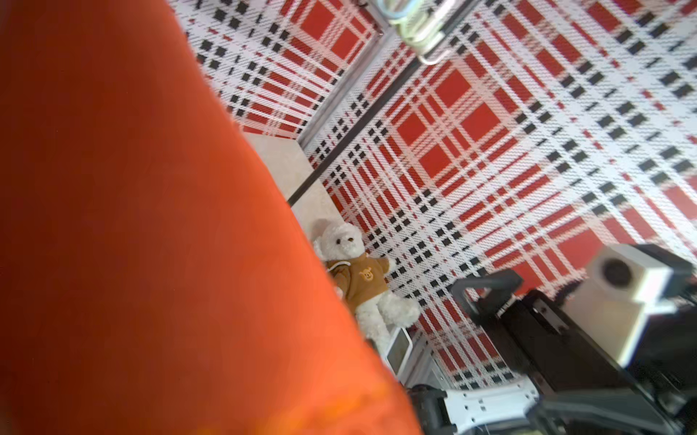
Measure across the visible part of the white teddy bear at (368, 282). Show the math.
True size ≈ 29.0 cm
Opposite edges: (332, 225), (396, 325)
Size in the image = √((396 − 332)² + (325 − 225)²) = 119 px
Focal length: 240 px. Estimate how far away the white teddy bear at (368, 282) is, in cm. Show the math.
Depth = focal length × true size ÷ size in the image = 240 × 29.0 ÷ 119 = 58.5 cm
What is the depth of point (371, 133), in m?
0.790
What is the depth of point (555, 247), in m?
0.575
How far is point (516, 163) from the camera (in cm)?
59.6
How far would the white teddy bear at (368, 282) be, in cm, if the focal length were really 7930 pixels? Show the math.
Depth = focal length × true size ÷ size in the image = 7930 × 29.0 ÷ 119 = 1932.5 cm
